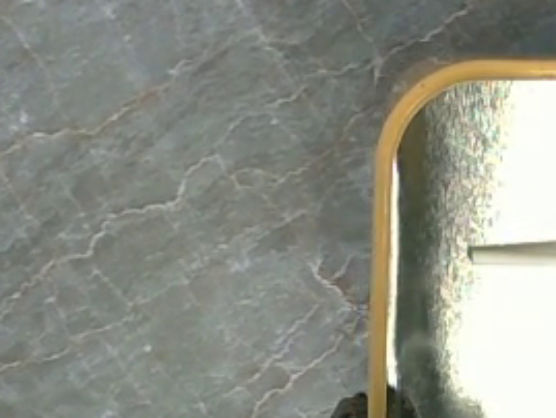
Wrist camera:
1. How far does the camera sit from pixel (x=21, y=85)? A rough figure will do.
21 cm.
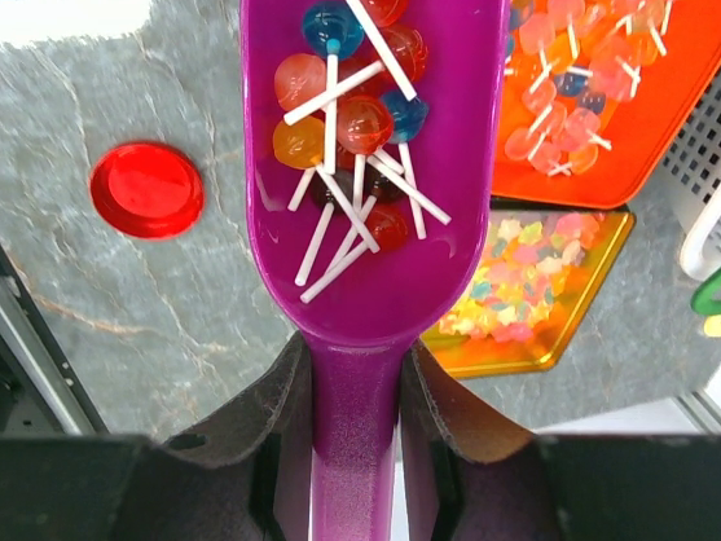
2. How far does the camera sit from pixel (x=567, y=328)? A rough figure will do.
44 cm.
